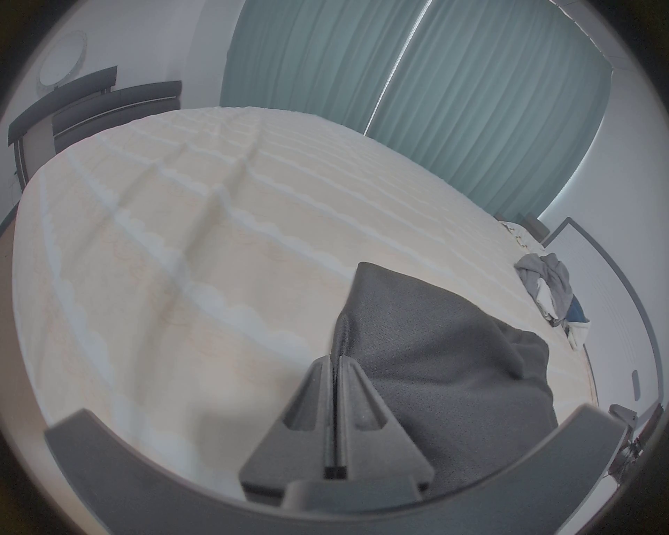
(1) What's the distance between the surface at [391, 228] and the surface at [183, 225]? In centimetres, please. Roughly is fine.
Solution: About 22 centimetres.
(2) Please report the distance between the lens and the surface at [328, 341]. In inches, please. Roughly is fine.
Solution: About 4 inches.
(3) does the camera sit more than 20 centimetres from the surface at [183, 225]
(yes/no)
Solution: No.
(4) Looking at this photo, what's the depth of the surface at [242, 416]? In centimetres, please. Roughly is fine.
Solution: About 6 centimetres.
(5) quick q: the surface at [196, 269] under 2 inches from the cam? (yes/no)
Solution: No.
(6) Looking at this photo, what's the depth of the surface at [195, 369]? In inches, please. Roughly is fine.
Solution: About 3 inches.
